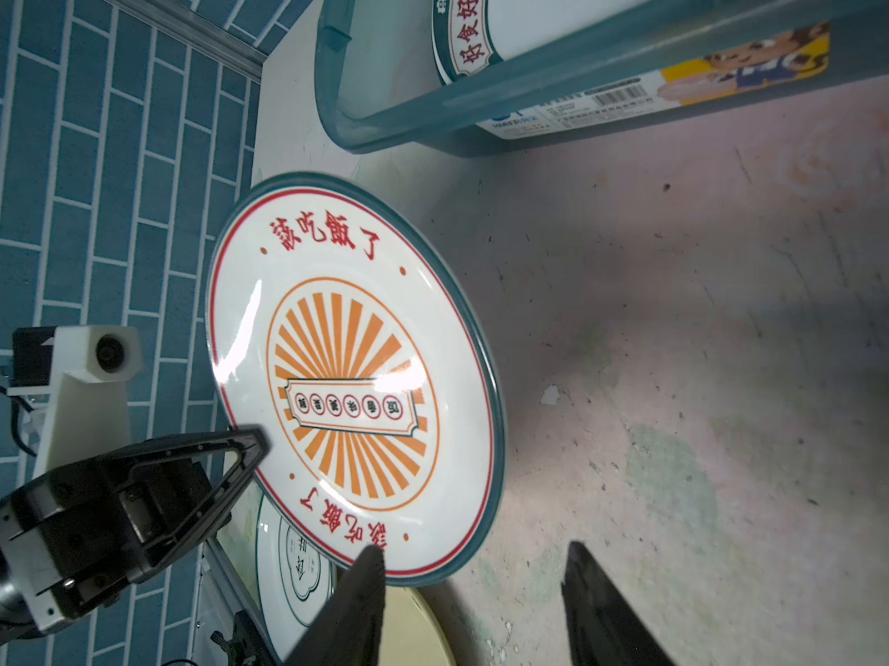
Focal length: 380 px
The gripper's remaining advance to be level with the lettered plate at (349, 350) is 8.4 centimetres.
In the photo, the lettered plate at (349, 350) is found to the left of the gripper.
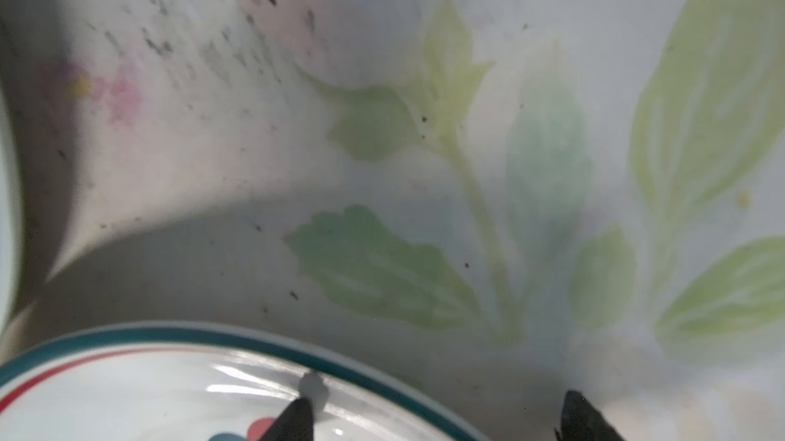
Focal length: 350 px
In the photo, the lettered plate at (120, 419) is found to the left of the gripper.
